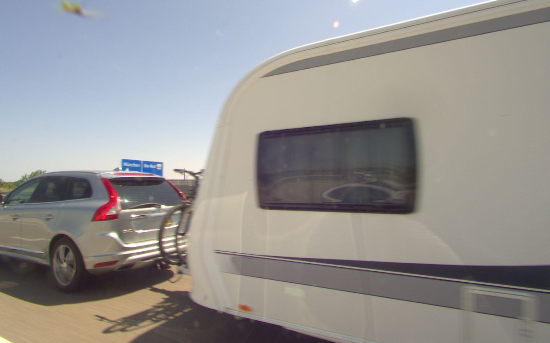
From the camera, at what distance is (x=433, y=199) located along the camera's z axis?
2.27 m

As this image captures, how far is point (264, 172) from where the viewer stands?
11.1 feet

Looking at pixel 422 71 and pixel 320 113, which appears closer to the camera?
pixel 422 71

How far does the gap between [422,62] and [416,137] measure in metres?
0.45

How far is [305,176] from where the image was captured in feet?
8.28

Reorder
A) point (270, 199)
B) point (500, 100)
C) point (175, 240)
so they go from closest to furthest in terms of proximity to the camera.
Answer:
point (500, 100), point (270, 199), point (175, 240)

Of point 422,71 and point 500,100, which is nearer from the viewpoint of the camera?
point 500,100

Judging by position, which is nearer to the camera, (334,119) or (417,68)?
(417,68)

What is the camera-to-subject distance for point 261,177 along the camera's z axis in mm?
3318

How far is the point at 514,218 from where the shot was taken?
1.98m

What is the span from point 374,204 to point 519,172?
31.9 inches

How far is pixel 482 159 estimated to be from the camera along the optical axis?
6.96 ft

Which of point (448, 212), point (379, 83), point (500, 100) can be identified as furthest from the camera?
point (379, 83)

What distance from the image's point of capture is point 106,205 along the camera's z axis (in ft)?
13.6

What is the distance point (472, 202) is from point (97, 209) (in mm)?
4059

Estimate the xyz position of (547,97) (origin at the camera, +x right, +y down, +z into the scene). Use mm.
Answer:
(1446, -381, 1897)

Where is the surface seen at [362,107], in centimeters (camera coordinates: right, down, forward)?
(60, -42, 238)

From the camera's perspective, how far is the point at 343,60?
2.35m

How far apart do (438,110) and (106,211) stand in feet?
12.5

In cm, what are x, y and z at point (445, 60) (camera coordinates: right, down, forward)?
(104, -65, 215)

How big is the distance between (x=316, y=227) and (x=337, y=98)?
2.97ft

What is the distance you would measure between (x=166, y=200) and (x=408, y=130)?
271cm

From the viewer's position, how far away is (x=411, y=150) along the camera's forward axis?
91.1 inches
